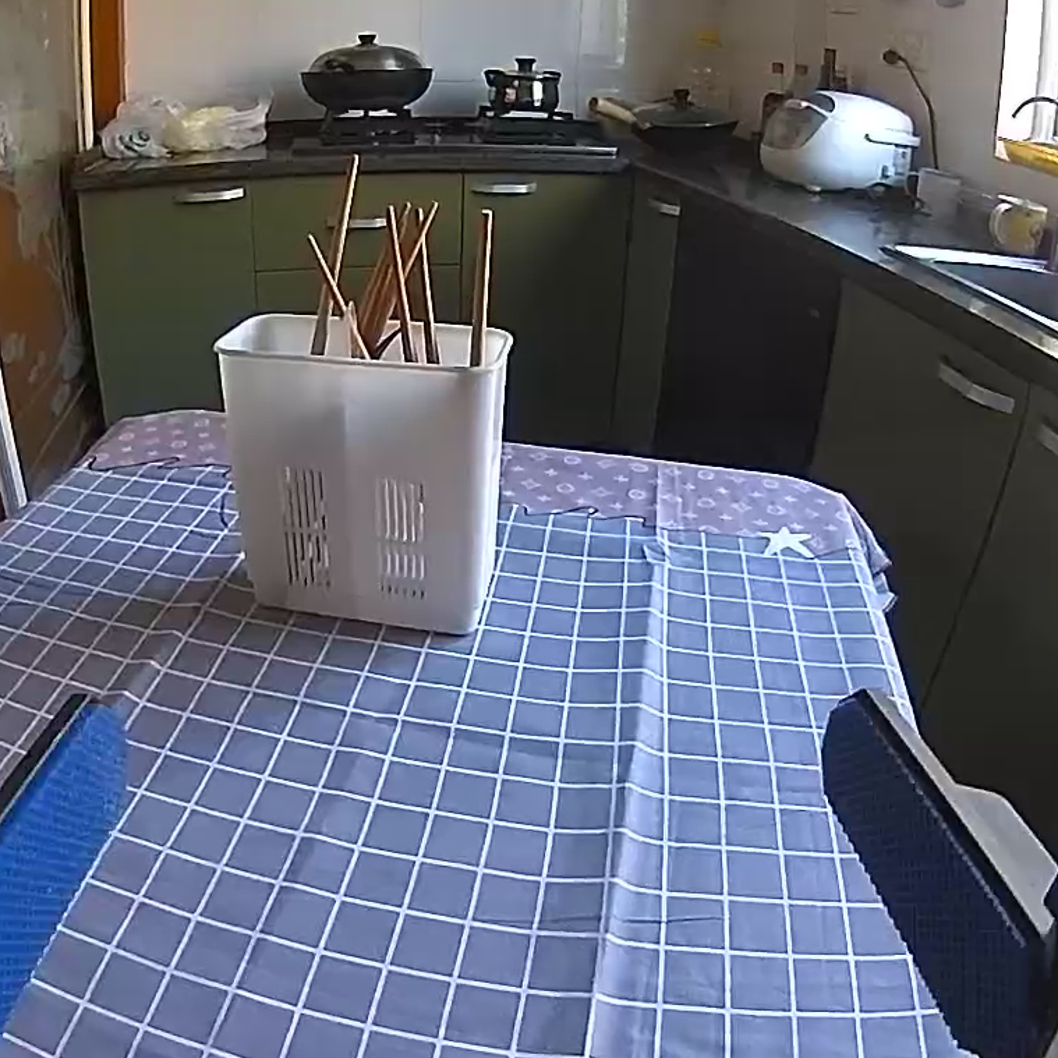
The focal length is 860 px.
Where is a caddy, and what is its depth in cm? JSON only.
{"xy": [364, 473], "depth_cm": 42.5}
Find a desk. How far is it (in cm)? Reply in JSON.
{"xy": [416, 891], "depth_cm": 31.5}
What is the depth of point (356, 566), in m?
0.46
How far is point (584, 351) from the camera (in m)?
2.08
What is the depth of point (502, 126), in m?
2.00
